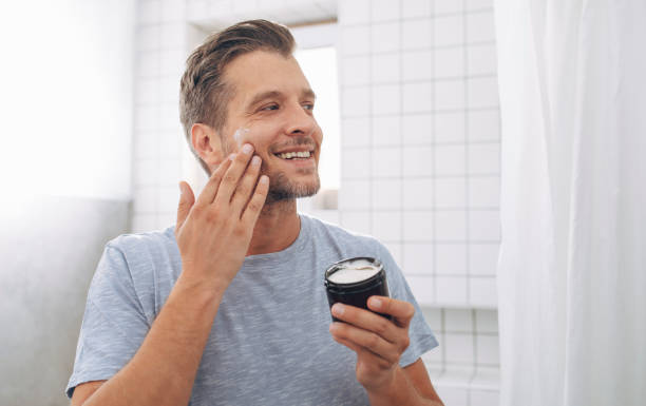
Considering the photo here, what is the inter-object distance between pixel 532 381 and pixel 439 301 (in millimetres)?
999

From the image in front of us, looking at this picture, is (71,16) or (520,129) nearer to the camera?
(520,129)

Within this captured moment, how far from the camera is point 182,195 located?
0.85 meters

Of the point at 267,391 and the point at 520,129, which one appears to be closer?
the point at 267,391

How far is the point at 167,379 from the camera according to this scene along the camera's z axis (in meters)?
0.70

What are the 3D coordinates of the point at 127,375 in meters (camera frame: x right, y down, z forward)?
(-0.28, 0.24, 0.70)

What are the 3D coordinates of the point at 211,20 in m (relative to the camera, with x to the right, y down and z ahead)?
(-0.58, -0.95, 2.57)

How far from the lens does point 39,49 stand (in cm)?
206

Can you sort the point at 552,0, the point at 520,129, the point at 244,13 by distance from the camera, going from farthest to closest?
the point at 244,13
the point at 520,129
the point at 552,0

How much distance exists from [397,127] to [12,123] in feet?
5.19

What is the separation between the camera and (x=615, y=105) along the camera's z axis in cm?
90

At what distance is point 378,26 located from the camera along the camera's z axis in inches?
89.0

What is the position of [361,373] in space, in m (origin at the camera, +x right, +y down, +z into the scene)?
(0.06, 0.26, 0.76)

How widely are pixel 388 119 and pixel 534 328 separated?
130 cm

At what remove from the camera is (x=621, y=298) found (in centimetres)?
89

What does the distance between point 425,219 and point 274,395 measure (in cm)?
145

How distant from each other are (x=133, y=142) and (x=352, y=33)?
4.18 ft

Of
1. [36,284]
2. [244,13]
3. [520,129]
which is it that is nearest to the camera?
[520,129]

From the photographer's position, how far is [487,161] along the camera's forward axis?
6.89 feet

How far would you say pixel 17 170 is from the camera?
6.40 ft

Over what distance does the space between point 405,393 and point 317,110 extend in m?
1.89

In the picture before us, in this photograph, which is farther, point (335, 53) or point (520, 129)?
point (335, 53)

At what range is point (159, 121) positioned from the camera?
2582 mm
